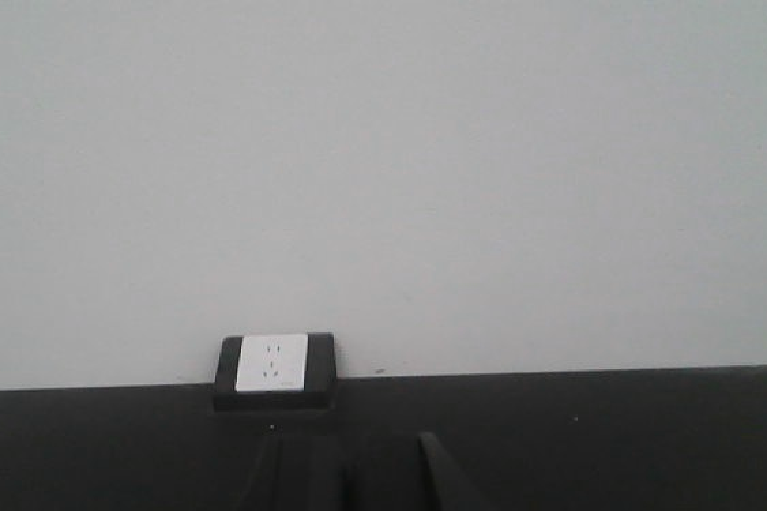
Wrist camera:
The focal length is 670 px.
how wide would u say the wall socket seen at (271, 360) is
Measure in cm. Roughly is fine. Tell me briefly.
About 8 cm across.
Tell me the distance between the camera and the wall socket seen at (271, 360). Measure in cm. Roughly is fine. Tell me briefly.
Looks like 83 cm.
